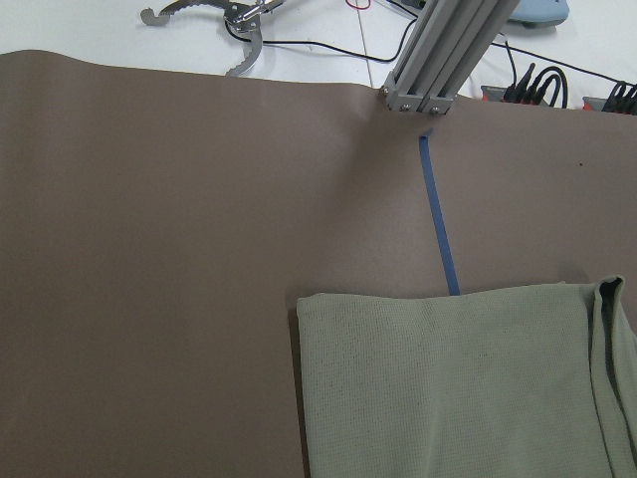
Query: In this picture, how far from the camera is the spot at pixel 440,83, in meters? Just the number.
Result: 0.44
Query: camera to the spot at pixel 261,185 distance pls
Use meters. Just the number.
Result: 0.40
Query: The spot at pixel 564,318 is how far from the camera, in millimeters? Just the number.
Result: 408
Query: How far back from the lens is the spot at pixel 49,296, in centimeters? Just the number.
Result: 32
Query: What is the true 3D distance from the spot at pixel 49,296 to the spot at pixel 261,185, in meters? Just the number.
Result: 0.18
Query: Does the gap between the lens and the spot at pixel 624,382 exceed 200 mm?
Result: yes
